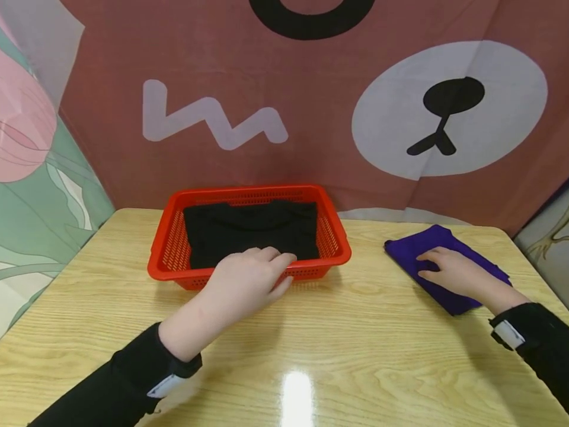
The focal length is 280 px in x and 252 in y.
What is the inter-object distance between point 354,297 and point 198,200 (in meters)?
0.403

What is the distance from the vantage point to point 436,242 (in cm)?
63.6

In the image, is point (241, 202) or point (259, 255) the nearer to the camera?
point (259, 255)

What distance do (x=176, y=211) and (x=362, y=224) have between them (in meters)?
0.448

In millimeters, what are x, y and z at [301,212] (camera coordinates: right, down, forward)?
(41, -3, 657)

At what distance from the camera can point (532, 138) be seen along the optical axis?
20.01 inches

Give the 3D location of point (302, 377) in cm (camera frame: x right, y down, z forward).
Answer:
(2.7, 27.7, 42.6)

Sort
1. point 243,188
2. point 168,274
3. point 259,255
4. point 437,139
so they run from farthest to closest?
1. point 243,188
2. point 437,139
3. point 168,274
4. point 259,255

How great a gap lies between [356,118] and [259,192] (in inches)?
10.68

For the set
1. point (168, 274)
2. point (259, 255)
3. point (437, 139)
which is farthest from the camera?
point (437, 139)

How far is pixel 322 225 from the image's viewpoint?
0.612m

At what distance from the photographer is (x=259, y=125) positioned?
0.552 m

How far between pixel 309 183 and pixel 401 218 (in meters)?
0.262

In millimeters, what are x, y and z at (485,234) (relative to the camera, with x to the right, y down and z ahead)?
(492, 56, 674)

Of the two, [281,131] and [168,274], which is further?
[281,131]

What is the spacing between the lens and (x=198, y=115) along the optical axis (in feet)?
1.791

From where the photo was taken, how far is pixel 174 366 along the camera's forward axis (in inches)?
11.17

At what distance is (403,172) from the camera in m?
0.597

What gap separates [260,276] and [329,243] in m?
0.269

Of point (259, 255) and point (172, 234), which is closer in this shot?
point (259, 255)

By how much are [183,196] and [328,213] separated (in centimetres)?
31.7

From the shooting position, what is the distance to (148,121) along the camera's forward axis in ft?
1.825

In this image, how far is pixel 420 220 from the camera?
2.291 feet
